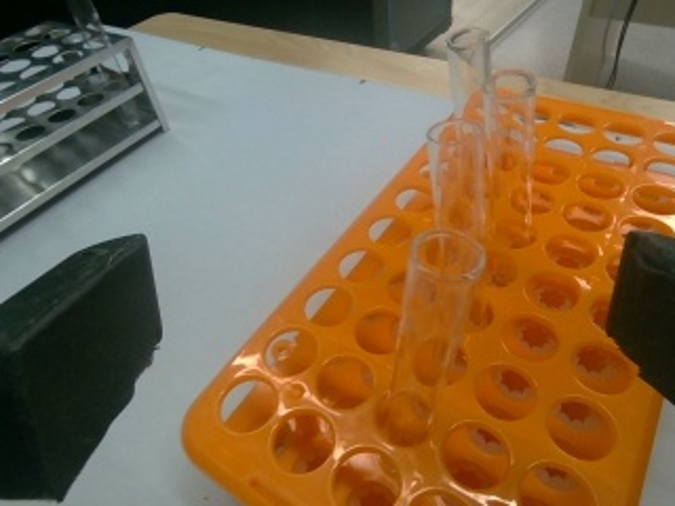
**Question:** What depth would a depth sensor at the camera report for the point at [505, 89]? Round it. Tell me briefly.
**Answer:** 17 centimeters.

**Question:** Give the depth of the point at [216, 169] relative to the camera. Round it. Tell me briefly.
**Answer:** Roughly 33 centimeters.

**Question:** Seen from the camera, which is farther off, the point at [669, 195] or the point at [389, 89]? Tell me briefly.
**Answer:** The point at [389, 89], I'd say.

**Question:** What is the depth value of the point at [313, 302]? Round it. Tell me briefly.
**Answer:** 18 centimeters from the camera.

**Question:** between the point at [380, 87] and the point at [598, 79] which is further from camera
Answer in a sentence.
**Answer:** The point at [598, 79] is the more distant one.

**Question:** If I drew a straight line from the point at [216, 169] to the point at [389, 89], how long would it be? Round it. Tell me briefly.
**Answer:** Somewhere around 16 centimeters.

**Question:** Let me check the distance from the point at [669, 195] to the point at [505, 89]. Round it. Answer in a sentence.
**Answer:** My estimate is 9 centimeters.

